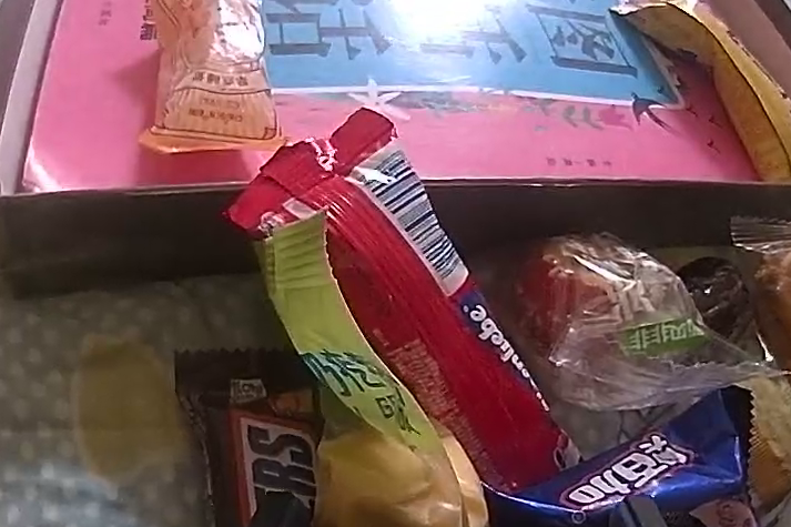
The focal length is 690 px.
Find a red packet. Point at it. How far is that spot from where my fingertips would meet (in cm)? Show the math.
Where the fingertips would meet: at (464, 511), depth ≈ 13.1 cm
Red packet: at (392, 282), depth ≈ 12.9 cm
Forward = object depth − fingertip depth = 12.9 − 13.1 = -0.2 cm
Right of the fingertips ≈ -1.4 cm
Down from the fingertips ≈ -4.4 cm
Total distance = √(forward² + right² + down²) = √((-0.2)² + (-1.4)² + (-4.4)²) = 4.6 cm
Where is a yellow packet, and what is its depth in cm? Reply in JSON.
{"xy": [746, 92], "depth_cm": 23.0}
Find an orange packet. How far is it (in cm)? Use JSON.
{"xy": [209, 83], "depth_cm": 15.5}
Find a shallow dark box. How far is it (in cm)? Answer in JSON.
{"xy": [554, 209], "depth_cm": 17.1}
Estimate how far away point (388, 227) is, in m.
0.129
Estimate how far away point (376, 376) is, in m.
0.117
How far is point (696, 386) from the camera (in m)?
0.145
